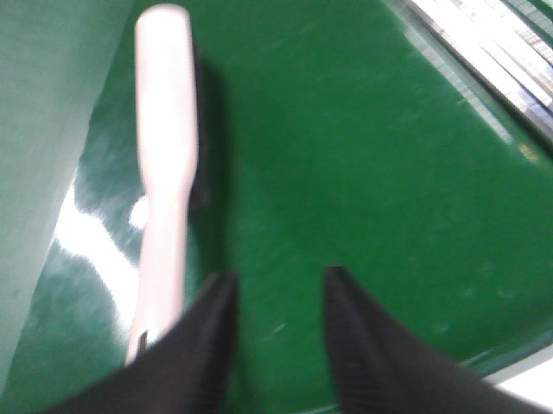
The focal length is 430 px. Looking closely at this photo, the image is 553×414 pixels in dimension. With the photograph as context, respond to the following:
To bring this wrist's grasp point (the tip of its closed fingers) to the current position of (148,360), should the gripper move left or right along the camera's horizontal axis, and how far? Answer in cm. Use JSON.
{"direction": "left", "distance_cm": 2.3}

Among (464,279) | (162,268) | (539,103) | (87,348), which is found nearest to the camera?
(162,268)

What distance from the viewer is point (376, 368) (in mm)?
70

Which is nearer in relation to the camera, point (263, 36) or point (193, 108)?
point (193, 108)

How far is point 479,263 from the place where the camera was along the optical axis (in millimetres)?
309

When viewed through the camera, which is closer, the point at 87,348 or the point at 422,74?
the point at 87,348

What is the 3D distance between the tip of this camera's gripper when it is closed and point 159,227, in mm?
140

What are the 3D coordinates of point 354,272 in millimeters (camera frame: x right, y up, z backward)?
(54, -57, -303)

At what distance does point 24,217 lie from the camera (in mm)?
309

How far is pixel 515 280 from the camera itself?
30.5cm

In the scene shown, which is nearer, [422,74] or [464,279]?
[464,279]

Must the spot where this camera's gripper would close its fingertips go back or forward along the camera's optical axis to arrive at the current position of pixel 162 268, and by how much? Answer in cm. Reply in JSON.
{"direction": "forward", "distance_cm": 10.7}

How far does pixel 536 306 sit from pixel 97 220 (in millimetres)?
315

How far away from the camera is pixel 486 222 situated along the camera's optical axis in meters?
0.321

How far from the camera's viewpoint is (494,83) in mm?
369

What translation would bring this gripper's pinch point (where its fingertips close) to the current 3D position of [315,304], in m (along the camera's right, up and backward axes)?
(0.025, -0.047, -0.174)

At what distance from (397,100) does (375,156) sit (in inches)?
2.29

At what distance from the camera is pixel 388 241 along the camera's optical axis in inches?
12.31

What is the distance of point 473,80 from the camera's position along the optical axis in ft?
1.212

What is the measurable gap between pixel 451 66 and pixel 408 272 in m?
0.190

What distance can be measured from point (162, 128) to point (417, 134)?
0.201 metres

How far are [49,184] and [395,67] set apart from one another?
0.969 feet

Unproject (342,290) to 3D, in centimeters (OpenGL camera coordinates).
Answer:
(1.5, -2.3, -10.1)

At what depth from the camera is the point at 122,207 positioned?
314mm

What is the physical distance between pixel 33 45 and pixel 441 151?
13.84 inches

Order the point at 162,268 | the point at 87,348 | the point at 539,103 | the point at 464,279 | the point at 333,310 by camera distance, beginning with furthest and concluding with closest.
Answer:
1. the point at 539,103
2. the point at 464,279
3. the point at 87,348
4. the point at 162,268
5. the point at 333,310

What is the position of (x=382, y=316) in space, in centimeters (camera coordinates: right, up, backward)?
(2.1, -2.6, -8.8)
